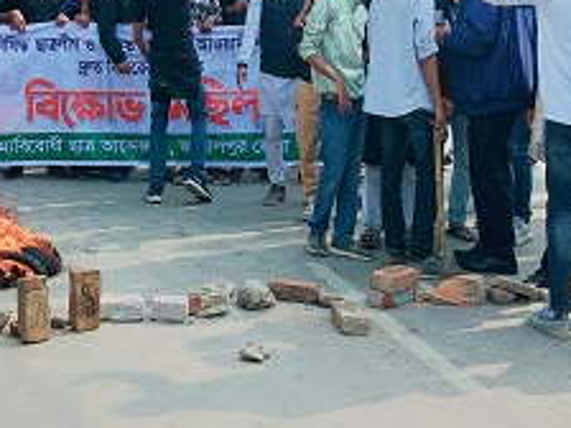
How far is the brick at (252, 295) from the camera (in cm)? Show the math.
Edge pixels: (235, 295), (275, 295)
Physical span ≈ 20.9 cm
Apparent span = 275 - 235 = 40 px
Focal length ≈ 1340 px
Distance from the camera = focal length · physical span / apparent span = 1340 · 20.9 / 40 = 700.1 cm
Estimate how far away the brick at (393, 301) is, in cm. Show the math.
Edge pixels: (366, 300), (414, 299)
Physical span ≈ 25.4 cm
Apparent span = √((414 - 366)² + (300 - 299)²) = 48 px
Distance from the camera = focal length · physical span / apparent span = 1340 · 25.4 / 48 = 709.1 cm
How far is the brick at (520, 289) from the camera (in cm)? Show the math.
Edge pixels: (491, 284), (544, 298)
Physical span ≈ 29.2 cm
Apparent span = √((544 - 491)² + (298 - 284)²) = 55 px
Distance from the camera = focal length · physical span / apparent span = 1340 · 29.2 / 55 = 711.4 cm
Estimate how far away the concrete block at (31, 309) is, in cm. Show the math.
Edge pixels: (32, 276), (34, 343)
Physical span ≈ 32.3 cm
Apparent span = √((34 - 32)² + (343 - 276)²) = 67 px
Distance from the camera = focal length · physical span / apparent span = 1340 · 32.3 / 67 = 646.0 cm
